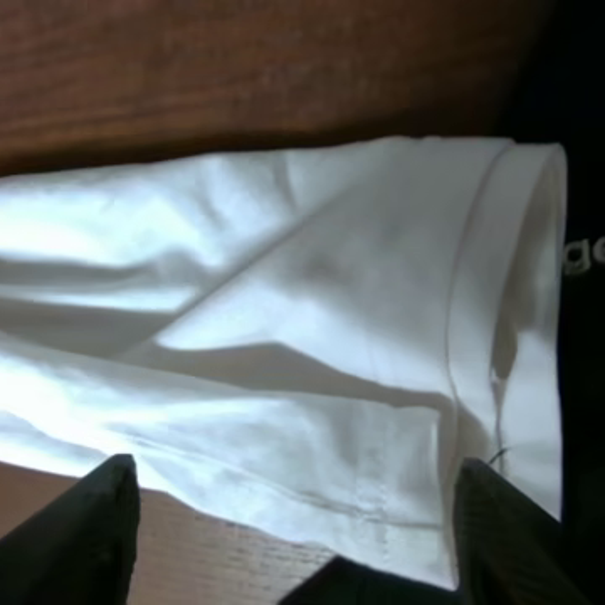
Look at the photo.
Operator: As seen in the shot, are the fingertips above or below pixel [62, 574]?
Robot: In the shot, the fingertips are above pixel [62, 574].
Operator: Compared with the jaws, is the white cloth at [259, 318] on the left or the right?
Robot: Left for the white cloth at [259, 318].
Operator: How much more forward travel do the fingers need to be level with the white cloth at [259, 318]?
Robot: 6.9 centimeters forward.
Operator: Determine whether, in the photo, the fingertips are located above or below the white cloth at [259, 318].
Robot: In the photo, the fingertips are below the white cloth at [259, 318].
